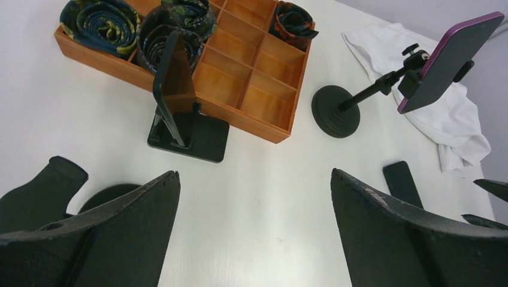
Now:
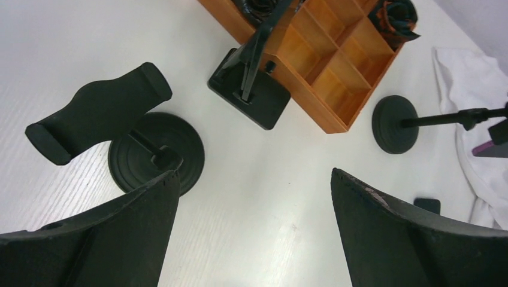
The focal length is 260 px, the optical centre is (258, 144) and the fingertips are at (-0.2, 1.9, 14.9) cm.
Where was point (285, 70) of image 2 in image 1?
[212, 105]
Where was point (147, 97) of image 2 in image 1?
[66, 185]
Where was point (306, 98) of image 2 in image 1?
[242, 122]
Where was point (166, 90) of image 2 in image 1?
[79, 174]
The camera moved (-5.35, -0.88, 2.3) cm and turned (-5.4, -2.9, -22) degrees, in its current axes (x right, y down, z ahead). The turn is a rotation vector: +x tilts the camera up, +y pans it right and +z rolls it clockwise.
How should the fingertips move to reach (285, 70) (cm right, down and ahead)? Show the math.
Match in image 1: (212, 105)
Lens distortion: small
Corrected for the turn = (212, 105) rotated by (5.4, 2.9, 22) degrees = (247, 68)
Disparity in x = 247 - 285 = -38 px
Pixels from centre = 247 - 258 = -11 px
Depth = (focal length * move right - pixels from centre * move ahead) / disparity = (260 * (-5.35) - (-11) * 2.3) / (-38) = (-1391 - (-25.3)) / (-38) = -1365.7 / (-38) = 35.9 cm
Right of the camera = (x - centre x) * depth / focal length = (285 - 258) * 35.9 / 260 = 3.7 cm
Down from the camera = (y - centre y) * depth / focal length = (70 - 144) * 35.9 / 260 = -10.2 cm
From the fingertips = (right, down, depth) - fingertips = (3.7, -10.2, 35.9) - (-0.2, 1.9, 14.9) = (3.9, -12.1, 21.0) cm
Is that point where the fingertips would close? no
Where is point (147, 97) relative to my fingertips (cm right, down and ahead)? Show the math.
Match in image 1: (66, 185)
Lens distortion: small
Corrected for the turn = (66, 185) rotated by (5.4, 2.9, 22) degrees = (88, 90)
Disparity in x = 88 - 147 = -59 px
Pixels from centre = 88 - 258 = -170 px
Depth = (focal length * move right - pixels from centre * move ahead) / disparity = (260 * (-5.35) - (-170) * 2.3) / (-59) = (-1391 - (-391)) / (-59) = -1000 / (-59) = 16.9 cm
Right of the camera = (x - centre x) * depth / focal length = (147 - 258) * 16.9 / 260 = -7.2 cm
Down from the camera = (y - centre y) * depth / focal length = (97 - 144) * 16.9 / 260 = -3.1 cm
From the fingertips = (right, down, depth) - fingertips = (-7.2, -3.1, 16.9) - (-0.2, 1.9, 14.9) = (-7.0, -5.0, 2.0) cm
Is that point where the fingertips would close? no
